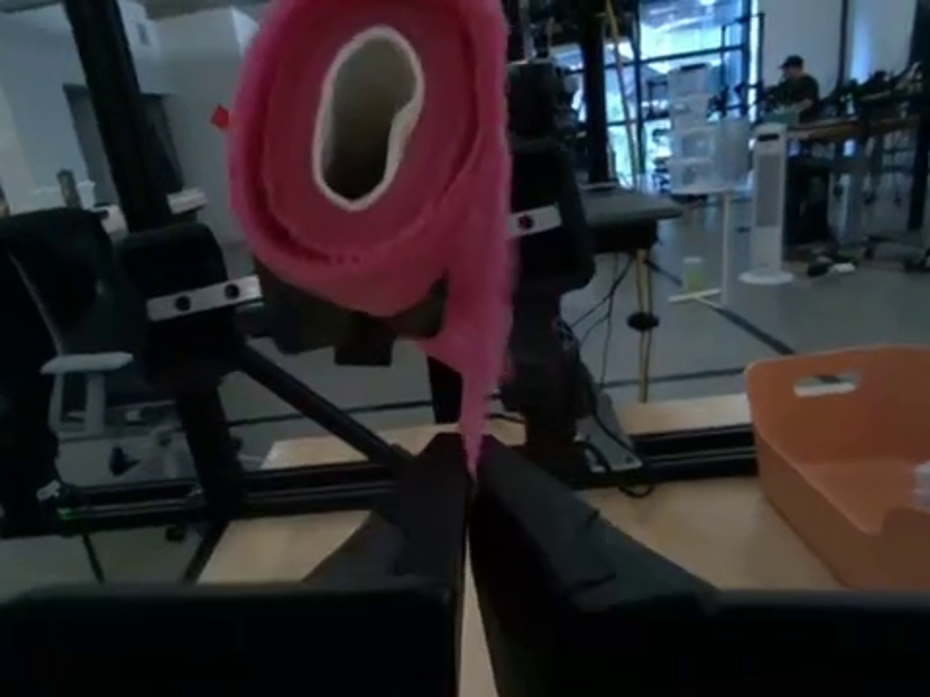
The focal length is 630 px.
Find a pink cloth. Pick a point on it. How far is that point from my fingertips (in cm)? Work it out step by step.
Where the fingertips would meet: at (466, 458), depth ≈ 10.9 cm
Pink cloth: at (367, 258), depth ≈ 9.2 cm
Forward = object depth - fingertip depth = 9.2 - 10.9 = -1.7 cm
Right of the fingertips ≈ -1.6 cm
Down from the fingertips ≈ -3.2 cm
Straight-line distance = √(forward² + right² + down²) = √((-1.7)² + (-1.6)² + (-3.2)²) = 4.0 cm
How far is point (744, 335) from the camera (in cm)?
310.9
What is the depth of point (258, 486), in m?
0.72
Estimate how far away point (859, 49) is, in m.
4.18
